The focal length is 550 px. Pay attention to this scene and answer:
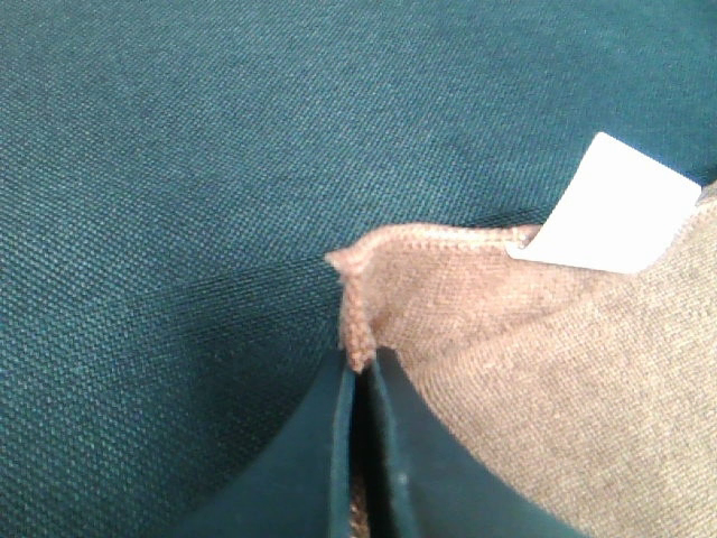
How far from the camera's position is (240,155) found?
0.528ft

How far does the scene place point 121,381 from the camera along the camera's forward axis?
129 millimetres

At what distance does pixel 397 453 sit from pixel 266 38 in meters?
0.148

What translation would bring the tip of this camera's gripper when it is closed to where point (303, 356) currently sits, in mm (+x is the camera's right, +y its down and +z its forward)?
(-13, -4, 17)

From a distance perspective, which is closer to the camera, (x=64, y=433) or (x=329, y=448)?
(x=329, y=448)

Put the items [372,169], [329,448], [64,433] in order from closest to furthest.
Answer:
1. [329,448]
2. [64,433]
3. [372,169]

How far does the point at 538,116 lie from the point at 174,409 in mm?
142

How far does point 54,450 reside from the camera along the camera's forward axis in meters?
0.121

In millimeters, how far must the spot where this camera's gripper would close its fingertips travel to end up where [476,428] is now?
38

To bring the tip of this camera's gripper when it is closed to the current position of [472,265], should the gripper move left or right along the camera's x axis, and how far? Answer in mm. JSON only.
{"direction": "right", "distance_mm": 32}

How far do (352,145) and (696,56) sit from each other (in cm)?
14.3

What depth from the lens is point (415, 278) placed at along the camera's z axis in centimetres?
14.7

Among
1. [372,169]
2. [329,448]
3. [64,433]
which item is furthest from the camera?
[372,169]

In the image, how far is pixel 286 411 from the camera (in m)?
0.133

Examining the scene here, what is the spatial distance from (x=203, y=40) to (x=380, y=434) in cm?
14.4

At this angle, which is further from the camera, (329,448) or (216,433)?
(216,433)

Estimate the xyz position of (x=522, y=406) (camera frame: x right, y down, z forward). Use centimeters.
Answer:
(4.3, 4.1, 14.2)

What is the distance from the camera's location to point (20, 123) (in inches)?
6.14

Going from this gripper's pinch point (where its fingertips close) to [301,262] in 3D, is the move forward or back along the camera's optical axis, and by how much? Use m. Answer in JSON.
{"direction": "forward", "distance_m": 0.028}

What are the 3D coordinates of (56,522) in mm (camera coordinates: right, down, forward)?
(-62, 58, 115)

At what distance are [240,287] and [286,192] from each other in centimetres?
3.1

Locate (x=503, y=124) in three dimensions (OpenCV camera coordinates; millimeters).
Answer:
(48, -39, 180)

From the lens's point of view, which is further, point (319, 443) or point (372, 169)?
point (372, 169)

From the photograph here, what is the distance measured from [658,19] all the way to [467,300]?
0.152 meters

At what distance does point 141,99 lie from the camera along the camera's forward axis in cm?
16.6

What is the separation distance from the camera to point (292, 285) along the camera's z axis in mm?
145

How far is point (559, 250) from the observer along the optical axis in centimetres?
15.8
